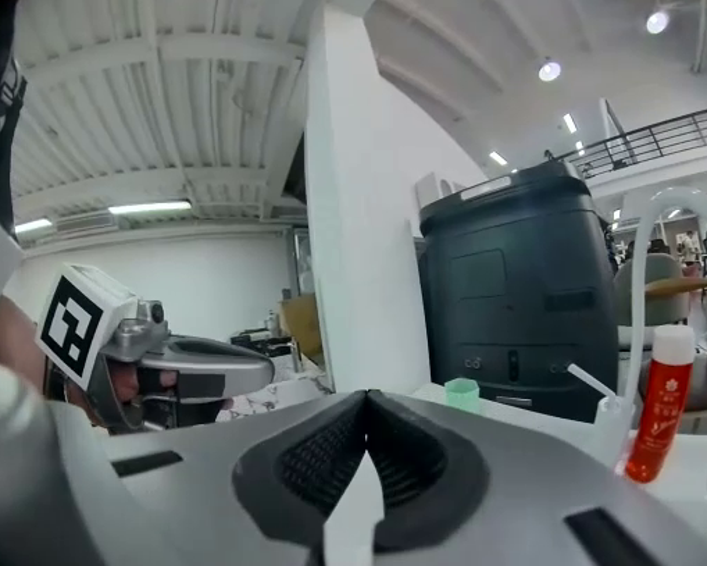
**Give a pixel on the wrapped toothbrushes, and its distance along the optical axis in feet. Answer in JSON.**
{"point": null, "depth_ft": null}

**I'm wondering how far point [363, 207] is from point [239, 284]. [feet] Answer in JSON.**
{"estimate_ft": 12.2}

**Checking: how far is point [232, 205] from my camera right now? [feet] Answer in JSON.**
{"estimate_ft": 10.4}

**Locate the cup with one point. Answer in JSON.**
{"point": [463, 395]}

